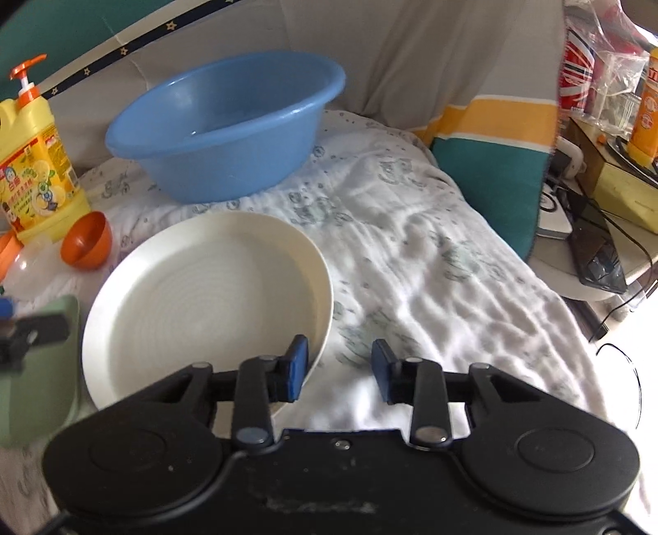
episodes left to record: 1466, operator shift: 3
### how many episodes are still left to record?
There are 1466 episodes left to record.

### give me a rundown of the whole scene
A black gripper with blue-tipped fingers is over a bed or similar soft surface covered in a white patterned cloth. On the cloth are a blue basin, a round white dish, a yellow pump bottle and some small orange and green items. To the right, a side table holds a phone, cables and a few packages.

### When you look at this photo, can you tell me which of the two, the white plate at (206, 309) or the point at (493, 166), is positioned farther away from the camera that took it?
The point at (493, 166).

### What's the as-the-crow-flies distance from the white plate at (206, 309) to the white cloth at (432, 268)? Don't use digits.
Six inches.

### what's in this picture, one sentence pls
A black gripper reaches over a patterned white cloth holding a blue basin, a round white dish and a yellow pump bottle, with a cluttered side table on the right.

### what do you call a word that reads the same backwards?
A palindrome.

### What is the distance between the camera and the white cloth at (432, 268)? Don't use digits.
Eight inches.

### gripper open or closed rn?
It's open.

